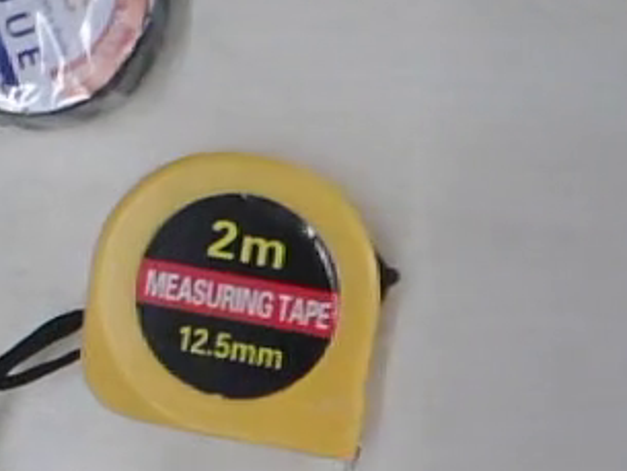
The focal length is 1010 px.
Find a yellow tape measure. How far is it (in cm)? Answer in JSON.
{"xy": [239, 282], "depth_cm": 19.7}
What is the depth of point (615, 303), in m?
0.215
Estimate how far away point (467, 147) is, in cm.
21.2
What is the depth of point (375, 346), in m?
0.219
